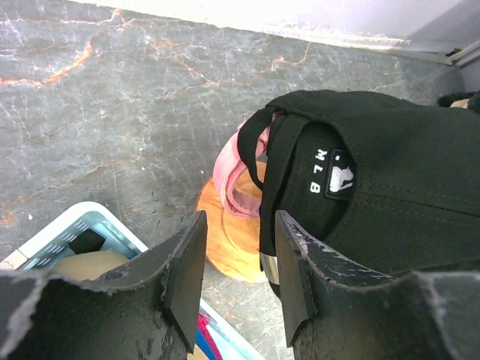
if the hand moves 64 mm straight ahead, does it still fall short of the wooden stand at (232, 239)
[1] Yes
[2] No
1
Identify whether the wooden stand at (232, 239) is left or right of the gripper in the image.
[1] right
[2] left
2
